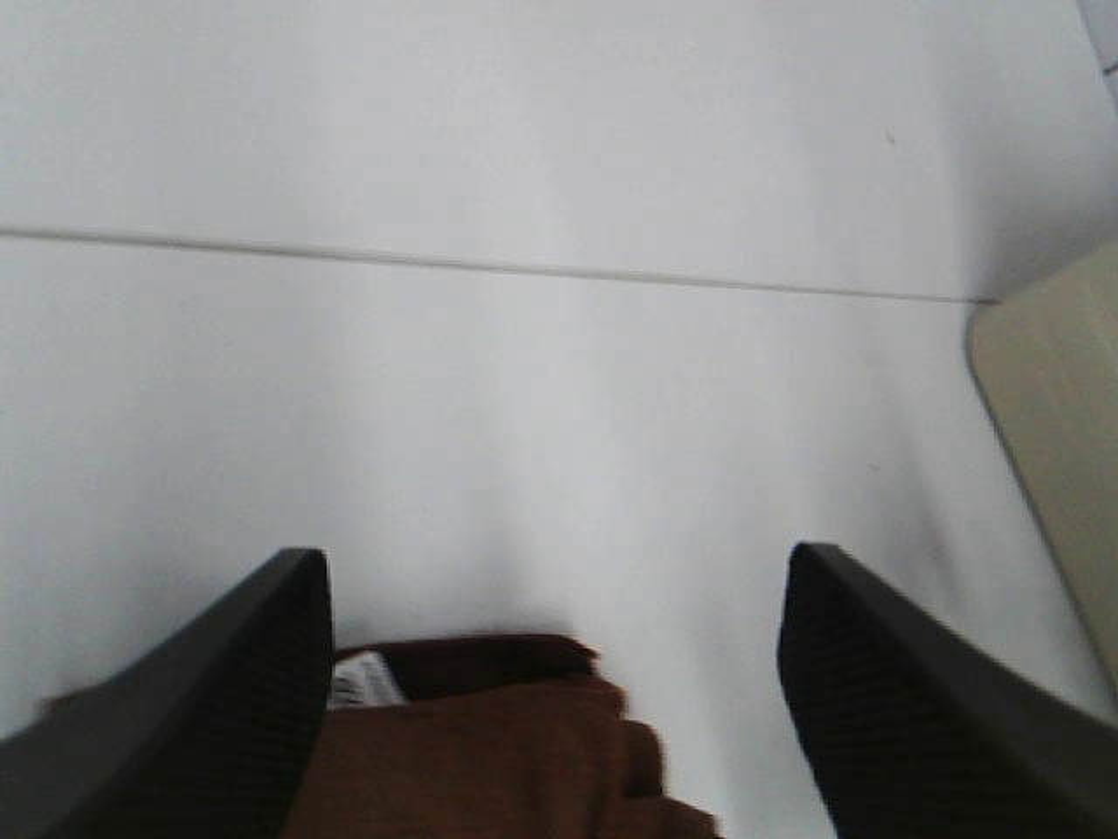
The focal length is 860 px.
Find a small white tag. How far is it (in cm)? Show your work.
Pixel: (362, 682)
Edges: (364, 652), (366, 706)
Span in pixels = sqrt((366 - 364)^2 + (706 - 652)^2) = 54 px
Real span: about 1.6 cm
Distance = focal length * real span / span in pixels = 860 * 1.6 / 54 = 25.5 cm
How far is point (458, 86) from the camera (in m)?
0.35
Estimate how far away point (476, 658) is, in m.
0.28
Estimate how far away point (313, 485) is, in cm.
28.1
